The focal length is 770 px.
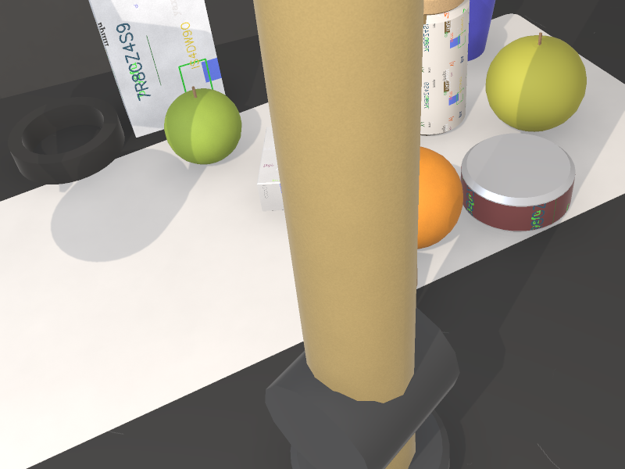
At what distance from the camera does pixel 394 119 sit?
24.7 centimetres

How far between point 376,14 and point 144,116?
1.742ft

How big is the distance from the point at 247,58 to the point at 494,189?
0.35m

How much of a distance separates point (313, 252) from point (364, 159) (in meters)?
0.05

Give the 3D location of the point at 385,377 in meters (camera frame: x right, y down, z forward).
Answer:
(0.033, 0.064, 0.347)

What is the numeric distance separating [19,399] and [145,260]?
0.464ft

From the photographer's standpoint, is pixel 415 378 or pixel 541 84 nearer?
pixel 415 378

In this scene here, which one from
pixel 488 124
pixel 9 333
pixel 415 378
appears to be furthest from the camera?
pixel 488 124

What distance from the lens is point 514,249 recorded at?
0.57 meters

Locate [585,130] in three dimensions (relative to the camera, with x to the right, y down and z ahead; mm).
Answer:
(235, -90, 663)

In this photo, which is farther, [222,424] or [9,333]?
[9,333]

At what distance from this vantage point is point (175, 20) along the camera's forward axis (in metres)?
0.67

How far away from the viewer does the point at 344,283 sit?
29.7 centimetres

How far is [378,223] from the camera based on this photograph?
27.5 cm

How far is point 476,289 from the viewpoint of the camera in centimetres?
55.1

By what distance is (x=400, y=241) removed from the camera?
0.29 m

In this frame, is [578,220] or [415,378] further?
[578,220]

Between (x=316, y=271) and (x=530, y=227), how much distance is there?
12.69 inches

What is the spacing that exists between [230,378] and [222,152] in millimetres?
221

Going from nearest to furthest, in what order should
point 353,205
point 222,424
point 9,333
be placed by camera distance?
point 353,205 < point 222,424 < point 9,333

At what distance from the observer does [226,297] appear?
1.873 feet

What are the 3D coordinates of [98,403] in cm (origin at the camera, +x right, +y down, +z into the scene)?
(-14.3, 11.3, 51.5)

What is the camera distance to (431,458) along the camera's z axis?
1.389ft
